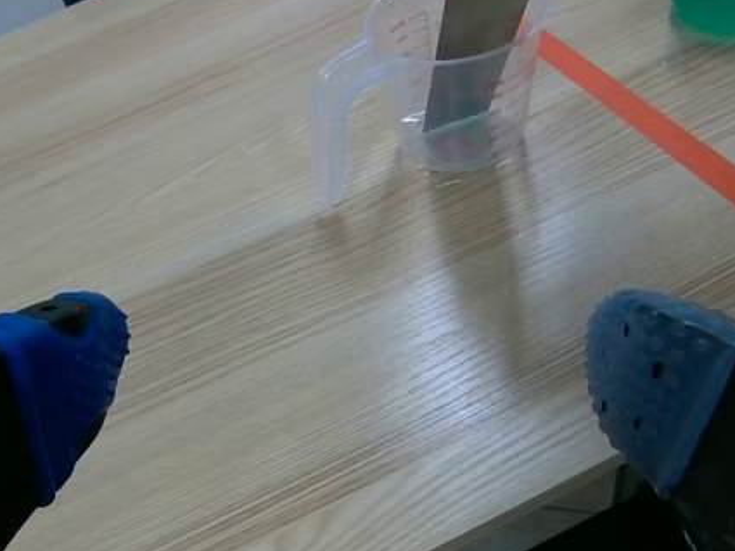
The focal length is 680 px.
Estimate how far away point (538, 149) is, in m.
0.393
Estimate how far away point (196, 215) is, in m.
0.422
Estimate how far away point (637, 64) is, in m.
0.419
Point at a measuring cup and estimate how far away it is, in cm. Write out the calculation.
Pixel: (457, 109)
Edges: (313, 103), (537, 48)
Size in the image = sqrt((537 - 313)^2 + (103 - 48)^2) = 231 px
Actual size: about 11.5 cm
Distance from the camera = focal length * actual size / size in the image = 680 * 11.5 / 231 = 33.9 cm
